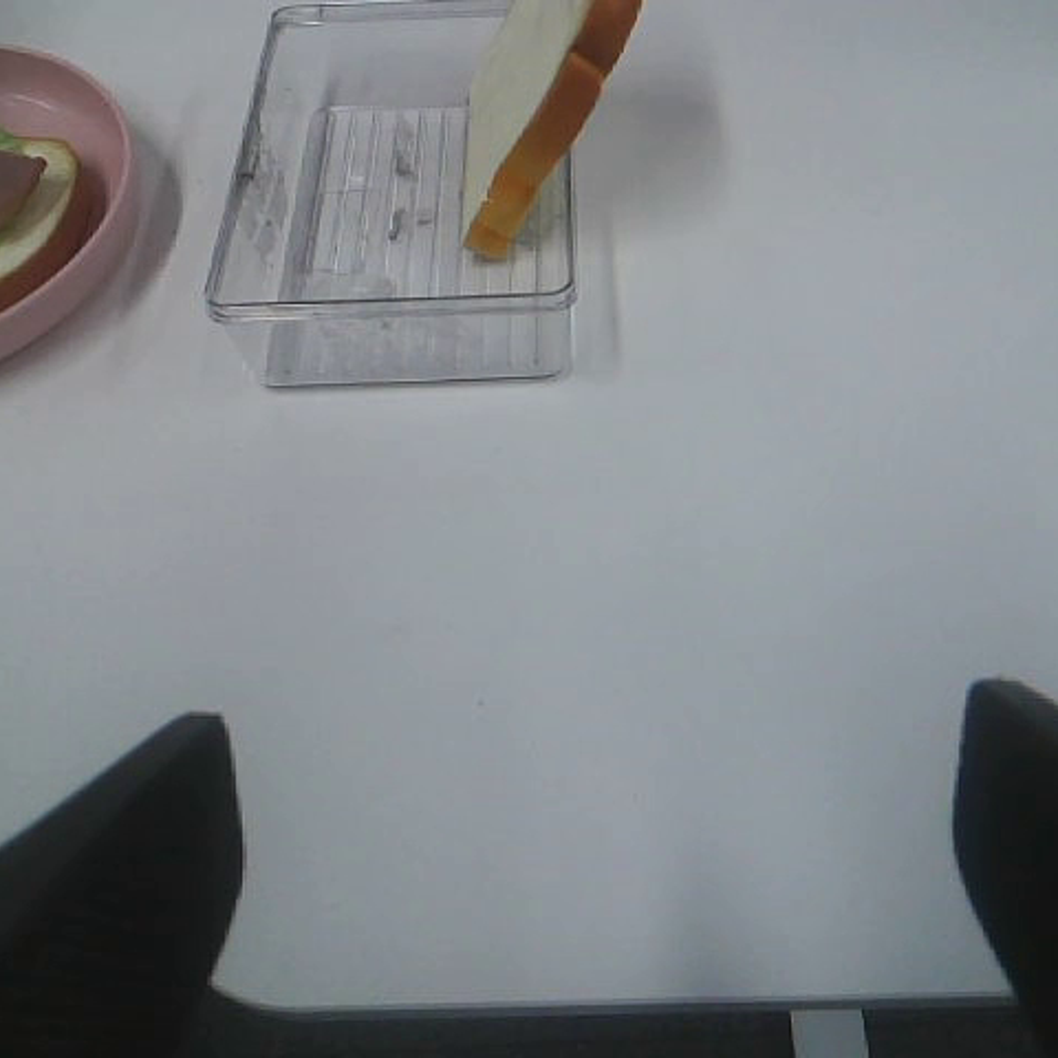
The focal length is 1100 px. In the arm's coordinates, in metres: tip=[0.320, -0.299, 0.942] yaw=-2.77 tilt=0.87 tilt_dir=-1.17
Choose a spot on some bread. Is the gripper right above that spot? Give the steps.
Bread: pixel (40, 241)
Where the gripper would land: (583, 974)
Error right in the image ≈ -0.215 m
Error up in the image ≈ 0.274 m
Image right, in the arm's axes = (cos(yaw), sin(yaw)) = (cos(-2.77), sin(-2.77)) = (-0.932, -0.363)
Image up, in the arm's axes = (-sin(yaw), cos(yaw)) = (0.363, -0.932)
Move = error right × image right + error up × image up = -0.215 × (-0.932, -0.363) + 0.274 × (0.363, -0.932) = (0.300, -0.177) m
New position = tip + move = (0.320, -0.299) + (0.300, -0.177) = (0.620, -0.476) m
Distance to move = √(0.300² + (-0.177)²) = 0.348 m
Lined up (within 0.02 m)? 0.348 ≥ 0.02, so no
